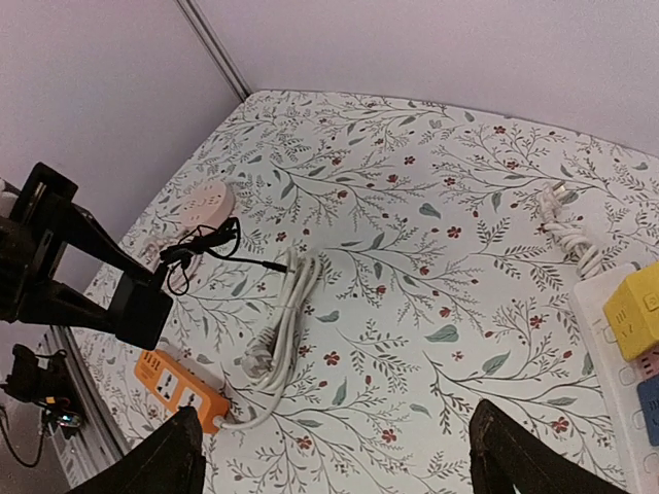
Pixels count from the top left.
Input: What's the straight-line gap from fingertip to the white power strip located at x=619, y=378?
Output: about 28.3 cm
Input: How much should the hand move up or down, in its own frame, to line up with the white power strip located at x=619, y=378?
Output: 10.8 cm down
